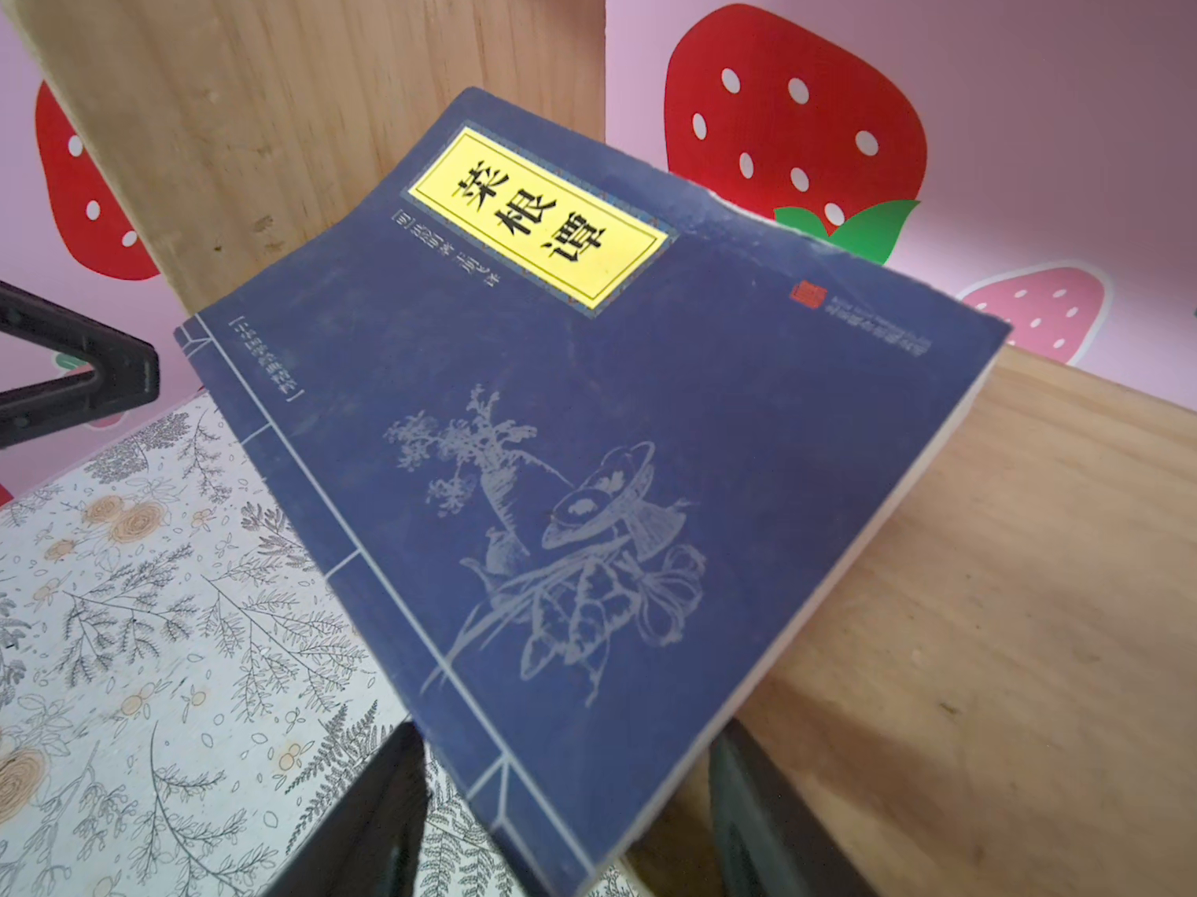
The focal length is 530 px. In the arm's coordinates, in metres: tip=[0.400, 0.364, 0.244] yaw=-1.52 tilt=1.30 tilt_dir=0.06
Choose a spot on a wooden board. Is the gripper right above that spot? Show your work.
Wooden board: at (1040, 712)
Where the gripper would land: (561, 753)
Gap right in the image: about 0.097 m
Gap up in the image: about 0.009 m
Image right, in the arm's axes = (cos(yaw), sin(yaw)) = (cos(-1.52), sin(-1.52)) = (0.051, -0.999)
Image up, in the arm's axes = (-sin(yaw), cos(yaw)) = (0.999, 0.051)
Move = gap right * image right + gap up * image up = 0.097 * (0.051, -0.999) + 0.009 * (0.999, 0.051) = (0.014, -0.096) m
New position = tip + move = (0.400, 0.364) + (0.014, -0.096) = (0.414, 0.268) m
Length of the move = sqrt(0.014^2 + (-0.096)^2) = 0.097 m
Lined up (within 0.02 m)? 0.097 >= 0.02, so no
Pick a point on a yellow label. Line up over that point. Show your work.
Yellow label: at (583, 244)
Where the gripper would land: (561, 753)
Gap right in the image: about 0.008 m
Gap up in the image: about 0.111 m
Image right, in the arm's axes = (cos(yaw), sin(yaw)) = (cos(-1.52), sin(-1.52)) = (0.051, -0.999)
Image up, in the arm's axes = (-sin(yaw), cos(yaw)) = (0.999, 0.051)
Move = gap right * image right + gap up * image up = 0.008 * (0.051, -0.999) + 0.111 * (0.999, 0.051) = (0.111, -0.002) m
New position = tip + move = (0.400, 0.364) + (0.111, -0.002) = (0.511, 0.362) m
Length of the move = sqrt(0.111^2 + (-0.002)^2) = 0.111 m
Lined up before moving (within 0.02 m)? 0.111 >= 0.02, so no
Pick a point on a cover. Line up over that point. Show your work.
Cover: at (583, 408)
Where the gripper would land: (561, 753)
Gap right in the image: about 0.006 m
Gap up in the image: about 0.060 m
Image right, in the arm's axes = (cos(yaw), sin(yaw)) = (cos(-1.52), sin(-1.52)) = (0.051, -0.999)
Image up, in the arm's axes = (-sin(yaw), cos(yaw)) = (0.999, 0.051)
Move = gap right * image right + gap up * image up = 0.006 * (0.051, -0.999) + 0.060 * (0.999, 0.051) = (0.060, -0.003) m
New position = tip + move = (0.400, 0.364) + (0.060, -0.003) = (0.460, 0.361) m
Length of the move = sqrt(0.060^2 + (-0.003)^2) = 0.060 m
Lined up before moving (within 0.02 m)? 0.060 >= 0.02, so no
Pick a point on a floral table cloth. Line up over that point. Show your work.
Floral table cloth: at (106, 696)
Where the gripper would land: (561, 753)
Gap right in the image: about -0.302 m
Gap up in the image: about 0.118 m
Image right, in the arm's axes = (cos(yaw), sin(yaw)) = (cos(-1.52), sin(-1.52)) = (0.051, -0.999)
Image up, in the arm's axes = (-sin(yaw), cos(yaw)) = (0.999, 0.051)
Move = gap right * image right + gap up * image up = -0.302 * (0.051, -0.999) + 0.118 * (0.999, 0.051) = (0.102, 0.308) m
New position = tip + move = (0.400, 0.364) + (0.102, 0.308) = (0.502, 0.672) m
Length of the move = sqrt(0.102^2 + 0.308^2) = 0.324 m
Lined up before moving (within 0.02 m)? 0.324 >= 0.02, so no
